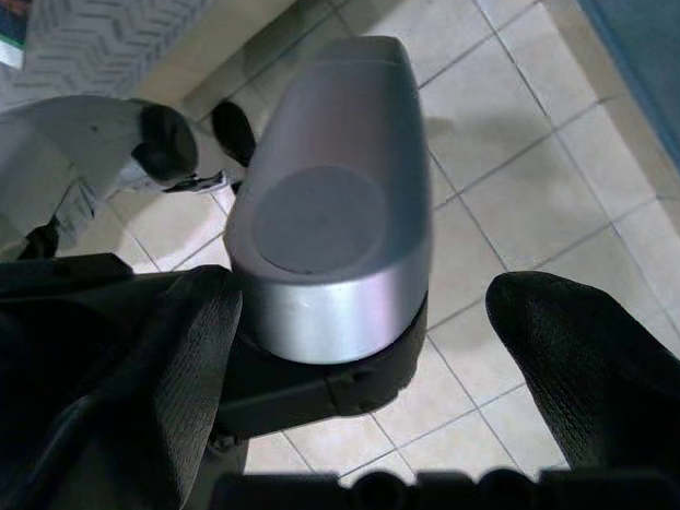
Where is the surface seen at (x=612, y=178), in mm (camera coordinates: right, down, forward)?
(412, -116, 662)

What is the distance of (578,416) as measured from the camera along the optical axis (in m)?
0.073

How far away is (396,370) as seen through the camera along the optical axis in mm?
157

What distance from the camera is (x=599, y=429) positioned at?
6.8cm

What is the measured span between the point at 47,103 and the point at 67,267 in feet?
0.694

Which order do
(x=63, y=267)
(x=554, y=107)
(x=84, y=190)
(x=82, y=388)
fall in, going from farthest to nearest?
(x=554, y=107) > (x=84, y=190) > (x=63, y=267) > (x=82, y=388)

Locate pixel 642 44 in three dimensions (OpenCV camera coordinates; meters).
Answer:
(0.344, -0.240, 0.497)

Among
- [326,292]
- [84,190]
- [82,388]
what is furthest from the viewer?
[84,190]

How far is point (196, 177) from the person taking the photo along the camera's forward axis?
498 mm

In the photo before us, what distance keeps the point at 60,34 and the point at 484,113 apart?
0.531 meters

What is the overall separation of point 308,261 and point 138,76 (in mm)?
469

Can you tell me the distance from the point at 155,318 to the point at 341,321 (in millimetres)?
71

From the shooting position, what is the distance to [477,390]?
30.52 inches

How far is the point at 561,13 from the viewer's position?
0.578m

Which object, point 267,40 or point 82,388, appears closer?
point 82,388

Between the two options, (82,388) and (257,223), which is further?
(257,223)

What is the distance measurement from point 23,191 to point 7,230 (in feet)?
0.089

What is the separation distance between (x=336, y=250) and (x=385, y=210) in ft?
0.069

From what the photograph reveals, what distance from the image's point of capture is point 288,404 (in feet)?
0.508

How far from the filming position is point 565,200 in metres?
0.678

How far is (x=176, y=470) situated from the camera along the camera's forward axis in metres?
0.069

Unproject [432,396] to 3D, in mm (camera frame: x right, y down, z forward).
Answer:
(165, 254, 789)
